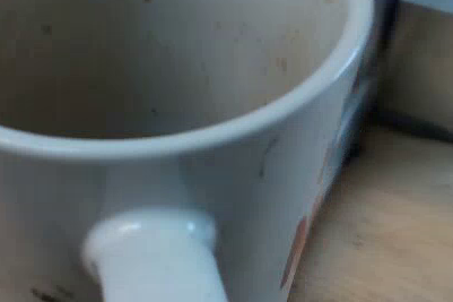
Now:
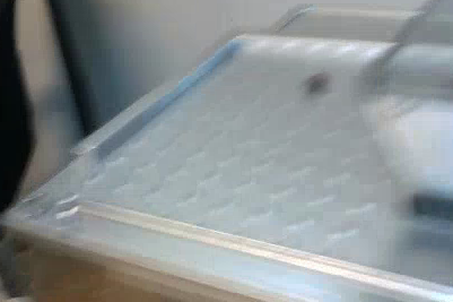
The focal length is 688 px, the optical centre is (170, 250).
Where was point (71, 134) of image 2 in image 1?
out of view
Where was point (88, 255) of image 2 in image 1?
out of view
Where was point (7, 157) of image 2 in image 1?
out of view
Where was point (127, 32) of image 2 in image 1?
out of view
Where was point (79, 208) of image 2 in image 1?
out of view
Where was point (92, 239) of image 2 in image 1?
out of view
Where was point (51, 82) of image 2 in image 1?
out of view
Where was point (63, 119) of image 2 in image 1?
out of view
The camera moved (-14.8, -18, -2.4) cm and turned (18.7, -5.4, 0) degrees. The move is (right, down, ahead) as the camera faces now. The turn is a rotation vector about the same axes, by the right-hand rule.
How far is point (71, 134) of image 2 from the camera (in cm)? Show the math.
Same point in image 1: out of view, so can't triangulate
Estimated depth ≈ 148.5 cm
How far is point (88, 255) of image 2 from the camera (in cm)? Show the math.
Same point in image 1: out of view, so can't triangulate
Estimated depth ≈ 29.5 cm
